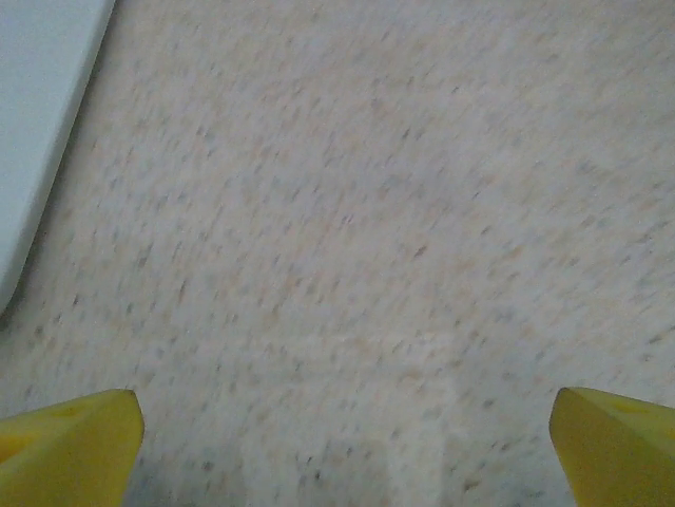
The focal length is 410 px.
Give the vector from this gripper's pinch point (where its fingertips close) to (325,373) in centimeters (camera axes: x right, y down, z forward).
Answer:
(-0.6, 0.5, 5.0)

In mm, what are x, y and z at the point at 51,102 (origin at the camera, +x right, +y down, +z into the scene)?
(-145, -78, 206)

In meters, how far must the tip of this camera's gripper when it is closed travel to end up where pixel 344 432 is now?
0.047

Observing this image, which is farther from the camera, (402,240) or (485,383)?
(402,240)

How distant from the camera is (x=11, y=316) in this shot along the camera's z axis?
0.154 m

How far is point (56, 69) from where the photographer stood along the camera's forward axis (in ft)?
0.715

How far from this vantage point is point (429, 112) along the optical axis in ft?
0.672

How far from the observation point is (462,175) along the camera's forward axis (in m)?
0.185

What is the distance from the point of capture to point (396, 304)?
6.12 inches

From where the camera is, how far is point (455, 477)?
127 millimetres

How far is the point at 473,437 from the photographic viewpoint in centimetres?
13.3

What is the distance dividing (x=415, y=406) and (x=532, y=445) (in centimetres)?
3.9

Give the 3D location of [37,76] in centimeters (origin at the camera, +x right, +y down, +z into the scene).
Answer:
(-15.9, -9.5, 21.5)

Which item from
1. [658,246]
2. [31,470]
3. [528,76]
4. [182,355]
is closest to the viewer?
[31,470]

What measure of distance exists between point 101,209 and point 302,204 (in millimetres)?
87

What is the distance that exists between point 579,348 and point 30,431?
15.9cm

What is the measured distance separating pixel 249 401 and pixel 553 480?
0.327 feet

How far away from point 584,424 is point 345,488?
0.247 ft

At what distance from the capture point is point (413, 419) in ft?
0.446

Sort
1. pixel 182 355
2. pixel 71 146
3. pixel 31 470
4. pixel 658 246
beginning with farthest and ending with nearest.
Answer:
pixel 71 146 > pixel 658 246 > pixel 182 355 > pixel 31 470

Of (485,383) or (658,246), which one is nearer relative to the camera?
(485,383)

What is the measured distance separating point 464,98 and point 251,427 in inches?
7.12

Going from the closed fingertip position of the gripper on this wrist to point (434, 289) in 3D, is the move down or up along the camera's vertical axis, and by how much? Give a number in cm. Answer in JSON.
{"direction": "up", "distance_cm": 2.2}

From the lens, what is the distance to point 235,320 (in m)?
0.153

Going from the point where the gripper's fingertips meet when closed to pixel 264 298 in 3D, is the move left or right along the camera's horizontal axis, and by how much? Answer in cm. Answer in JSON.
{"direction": "left", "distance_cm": 3.0}

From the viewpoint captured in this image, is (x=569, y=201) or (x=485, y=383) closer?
(x=485, y=383)

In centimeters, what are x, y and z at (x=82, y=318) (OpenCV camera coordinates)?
(-9.6, 2.3, 15.4)
